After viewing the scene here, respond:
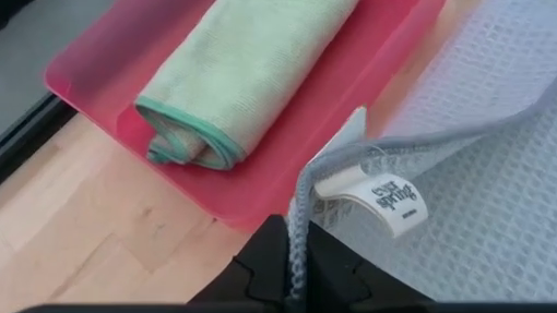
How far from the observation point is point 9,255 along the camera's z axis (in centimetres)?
24.1

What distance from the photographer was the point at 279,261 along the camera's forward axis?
0.242ft

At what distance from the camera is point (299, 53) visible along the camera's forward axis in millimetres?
246

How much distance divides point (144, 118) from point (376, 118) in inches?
6.58

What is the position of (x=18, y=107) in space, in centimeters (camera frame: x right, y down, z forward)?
(-119.1, -22.6, 153.8)

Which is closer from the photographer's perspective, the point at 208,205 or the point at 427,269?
the point at 427,269

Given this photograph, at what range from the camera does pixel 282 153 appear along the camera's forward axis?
249mm

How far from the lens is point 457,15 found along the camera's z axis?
0.285 meters

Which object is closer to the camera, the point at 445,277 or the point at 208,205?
the point at 445,277

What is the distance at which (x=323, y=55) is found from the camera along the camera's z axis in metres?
0.286

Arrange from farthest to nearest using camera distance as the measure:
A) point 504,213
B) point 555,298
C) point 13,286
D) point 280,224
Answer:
1. point 13,286
2. point 504,213
3. point 555,298
4. point 280,224

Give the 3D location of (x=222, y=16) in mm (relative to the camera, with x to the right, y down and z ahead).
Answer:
(-42, -102, 261)

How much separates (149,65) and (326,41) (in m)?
0.151

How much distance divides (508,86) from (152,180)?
0.239 m

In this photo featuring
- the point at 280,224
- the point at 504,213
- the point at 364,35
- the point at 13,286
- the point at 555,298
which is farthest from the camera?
the point at 364,35

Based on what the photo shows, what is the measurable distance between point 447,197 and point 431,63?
0.095m

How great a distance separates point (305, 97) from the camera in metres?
0.269

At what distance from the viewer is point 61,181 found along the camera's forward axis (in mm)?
266

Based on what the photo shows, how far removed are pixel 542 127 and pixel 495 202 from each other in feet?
0.188

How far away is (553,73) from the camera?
0.721ft

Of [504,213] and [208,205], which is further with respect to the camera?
[208,205]

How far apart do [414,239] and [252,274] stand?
15.0 cm

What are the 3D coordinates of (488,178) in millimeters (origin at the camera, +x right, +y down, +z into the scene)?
(119, 13, 207)
